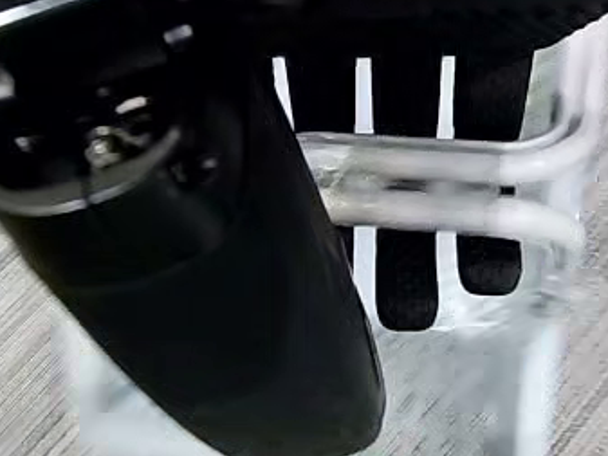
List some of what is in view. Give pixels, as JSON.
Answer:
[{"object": "basket", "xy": [450, 161]}]

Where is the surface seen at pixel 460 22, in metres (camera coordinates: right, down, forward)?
(0.019, -0.024, 0.063)

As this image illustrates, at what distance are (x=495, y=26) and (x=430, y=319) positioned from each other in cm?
7.5

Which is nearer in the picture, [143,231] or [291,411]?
[143,231]

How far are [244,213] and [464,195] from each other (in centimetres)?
5.3

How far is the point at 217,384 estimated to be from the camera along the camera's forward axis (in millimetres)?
72

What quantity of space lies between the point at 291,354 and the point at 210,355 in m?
0.011

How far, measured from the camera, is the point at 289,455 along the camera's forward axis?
0.091 meters

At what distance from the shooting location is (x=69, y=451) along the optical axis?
63.8 centimetres

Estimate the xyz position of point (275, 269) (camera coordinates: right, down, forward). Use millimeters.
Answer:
(-3, 5, 68)

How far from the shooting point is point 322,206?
7.7 centimetres

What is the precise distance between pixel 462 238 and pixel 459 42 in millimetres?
51

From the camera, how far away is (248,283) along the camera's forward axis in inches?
2.61

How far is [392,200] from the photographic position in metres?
0.106

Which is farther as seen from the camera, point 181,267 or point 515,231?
point 515,231

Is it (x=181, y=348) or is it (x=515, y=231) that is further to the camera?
(x=515, y=231)

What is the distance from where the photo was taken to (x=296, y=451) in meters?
0.089

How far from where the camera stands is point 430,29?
0.215 ft
